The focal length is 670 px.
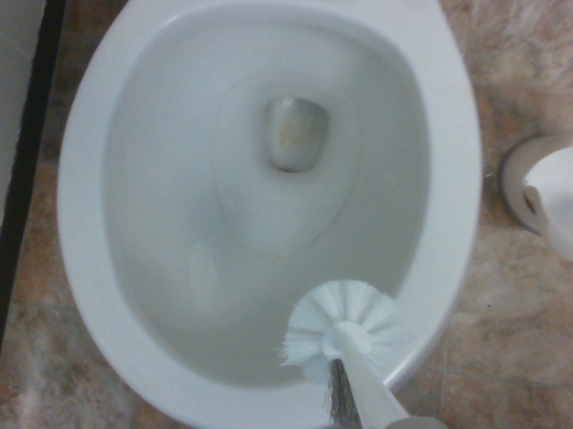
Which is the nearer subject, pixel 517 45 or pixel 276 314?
pixel 276 314

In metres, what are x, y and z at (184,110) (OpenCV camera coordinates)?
(-0.099, -0.101, 0.647)

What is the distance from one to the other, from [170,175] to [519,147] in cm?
50.7

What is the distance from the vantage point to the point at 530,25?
950mm

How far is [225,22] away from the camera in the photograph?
56.2 cm

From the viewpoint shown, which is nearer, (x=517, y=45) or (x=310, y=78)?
(x=310, y=78)

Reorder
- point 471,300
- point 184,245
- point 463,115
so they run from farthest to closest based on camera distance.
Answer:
point 471,300 → point 184,245 → point 463,115

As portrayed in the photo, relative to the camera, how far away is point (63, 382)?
890 millimetres

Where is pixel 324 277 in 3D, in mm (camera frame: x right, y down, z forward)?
(36, 60, 641)

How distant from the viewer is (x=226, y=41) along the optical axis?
0.590 metres

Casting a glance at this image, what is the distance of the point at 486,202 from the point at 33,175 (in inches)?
22.94

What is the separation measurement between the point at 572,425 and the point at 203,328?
52.3cm

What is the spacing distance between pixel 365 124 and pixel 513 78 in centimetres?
35.7

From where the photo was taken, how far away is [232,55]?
2.045 ft

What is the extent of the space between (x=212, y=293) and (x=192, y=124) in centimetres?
17.0

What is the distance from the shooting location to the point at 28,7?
0.732 meters

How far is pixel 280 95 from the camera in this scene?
72.9cm

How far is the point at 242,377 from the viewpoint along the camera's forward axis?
0.550 metres

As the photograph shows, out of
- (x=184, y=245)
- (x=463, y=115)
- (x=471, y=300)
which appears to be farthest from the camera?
(x=471, y=300)

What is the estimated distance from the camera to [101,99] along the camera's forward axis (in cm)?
54.2

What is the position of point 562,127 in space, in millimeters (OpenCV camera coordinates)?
(373, -119, 924)

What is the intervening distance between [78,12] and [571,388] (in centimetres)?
78.3

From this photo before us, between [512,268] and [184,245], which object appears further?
[512,268]
